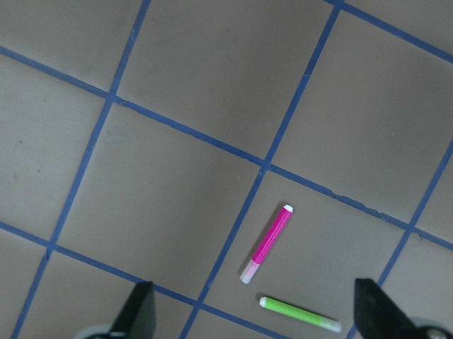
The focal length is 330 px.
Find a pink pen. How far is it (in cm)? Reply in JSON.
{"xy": [284, 217], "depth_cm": 47.7}
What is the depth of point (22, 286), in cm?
50.0
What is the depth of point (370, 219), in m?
0.49
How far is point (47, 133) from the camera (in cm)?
46.5
